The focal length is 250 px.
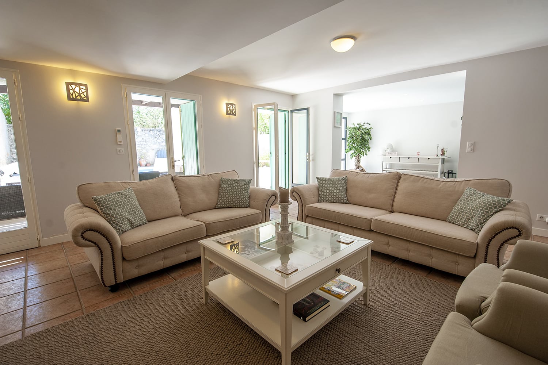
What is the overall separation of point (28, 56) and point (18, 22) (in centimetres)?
102

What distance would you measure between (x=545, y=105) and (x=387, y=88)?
2424mm

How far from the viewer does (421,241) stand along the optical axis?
94.9 inches

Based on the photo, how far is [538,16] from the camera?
2.43m

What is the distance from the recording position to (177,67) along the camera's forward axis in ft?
10.8

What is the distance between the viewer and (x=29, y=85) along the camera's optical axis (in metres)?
3.11

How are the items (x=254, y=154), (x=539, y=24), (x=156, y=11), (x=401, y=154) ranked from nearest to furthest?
(x=156, y=11)
(x=539, y=24)
(x=254, y=154)
(x=401, y=154)

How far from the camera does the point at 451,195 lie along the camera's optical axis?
107 inches

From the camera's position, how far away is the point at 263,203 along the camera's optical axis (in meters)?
3.35

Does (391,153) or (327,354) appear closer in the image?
(327,354)

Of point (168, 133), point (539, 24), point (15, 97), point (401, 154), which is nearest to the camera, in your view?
point (539, 24)

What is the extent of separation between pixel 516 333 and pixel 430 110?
8.10 m

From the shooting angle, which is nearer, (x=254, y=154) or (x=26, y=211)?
(x=26, y=211)

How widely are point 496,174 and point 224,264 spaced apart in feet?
13.3

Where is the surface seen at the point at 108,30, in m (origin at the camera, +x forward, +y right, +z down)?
(2.26, -1.50, -1.38)

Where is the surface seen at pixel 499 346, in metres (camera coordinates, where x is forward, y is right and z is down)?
(0.99, 0.90, 0.65)

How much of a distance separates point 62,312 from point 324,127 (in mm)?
5148

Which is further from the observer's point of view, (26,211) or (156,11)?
(26,211)

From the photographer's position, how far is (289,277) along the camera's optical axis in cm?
142

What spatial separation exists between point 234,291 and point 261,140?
13.2ft

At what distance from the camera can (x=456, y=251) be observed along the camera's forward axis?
221 cm

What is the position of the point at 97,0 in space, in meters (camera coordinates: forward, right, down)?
(1.80, -1.27, -1.31)

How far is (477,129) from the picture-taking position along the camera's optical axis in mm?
3678
